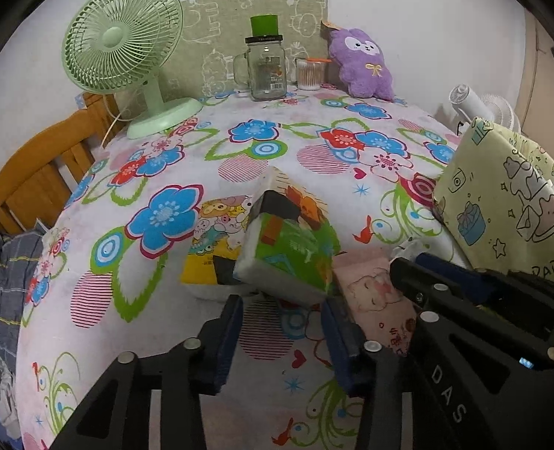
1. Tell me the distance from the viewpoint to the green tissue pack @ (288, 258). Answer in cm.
about 10.7 cm
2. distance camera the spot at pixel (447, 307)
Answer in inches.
about 2.7 in
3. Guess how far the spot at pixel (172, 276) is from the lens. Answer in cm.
about 15.0 cm
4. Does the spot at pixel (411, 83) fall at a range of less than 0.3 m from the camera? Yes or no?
no
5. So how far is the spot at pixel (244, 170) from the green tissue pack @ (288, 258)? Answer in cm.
about 14.8 cm
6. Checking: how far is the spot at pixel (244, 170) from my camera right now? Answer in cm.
about 23.0 cm
